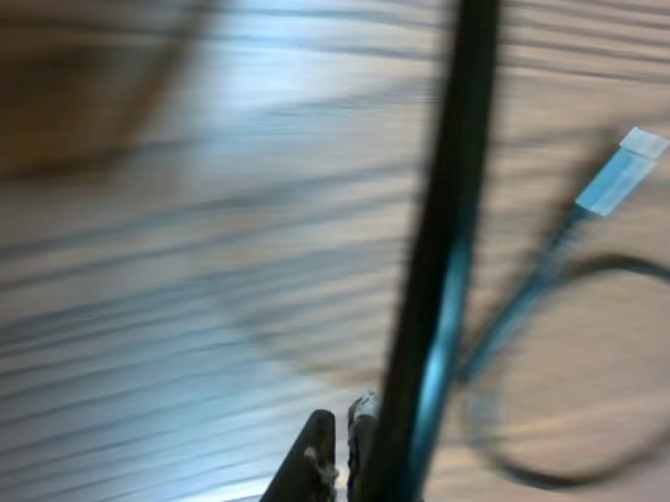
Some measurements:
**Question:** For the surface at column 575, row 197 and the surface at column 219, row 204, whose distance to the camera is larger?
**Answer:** Probably the surface at column 575, row 197.

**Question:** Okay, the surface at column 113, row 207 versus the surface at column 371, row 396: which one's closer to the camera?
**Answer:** It's the surface at column 113, row 207.

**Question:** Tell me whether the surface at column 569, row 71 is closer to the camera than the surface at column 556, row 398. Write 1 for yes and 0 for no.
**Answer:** 1

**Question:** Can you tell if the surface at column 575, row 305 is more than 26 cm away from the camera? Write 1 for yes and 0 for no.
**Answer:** 0

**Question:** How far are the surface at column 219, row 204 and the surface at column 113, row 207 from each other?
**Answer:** roughly 2.2 cm

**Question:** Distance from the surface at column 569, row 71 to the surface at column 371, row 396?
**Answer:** 10.9 cm or so.

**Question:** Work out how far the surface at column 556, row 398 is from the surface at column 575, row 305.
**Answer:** I get 3.9 cm.

